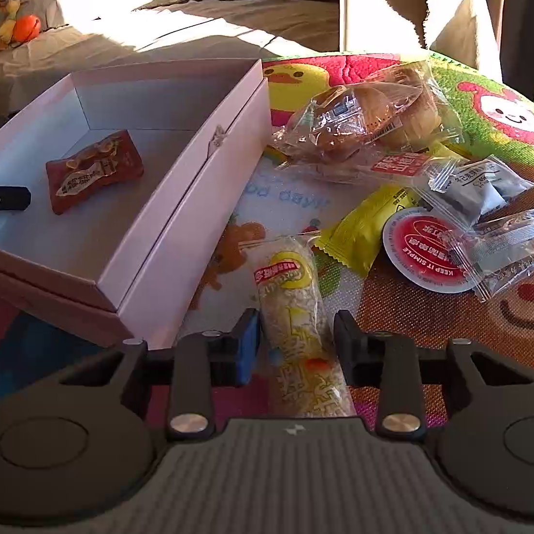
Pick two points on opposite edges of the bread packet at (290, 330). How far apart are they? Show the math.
Physical size ≈ 2.4 cm
Edge pixels: (265, 335), (328, 323)
Size in the image = √((328 − 265)² + (335 − 323)²) = 64 px
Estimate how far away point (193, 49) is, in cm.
73.3
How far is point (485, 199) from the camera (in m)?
0.201
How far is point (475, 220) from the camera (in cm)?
19.1
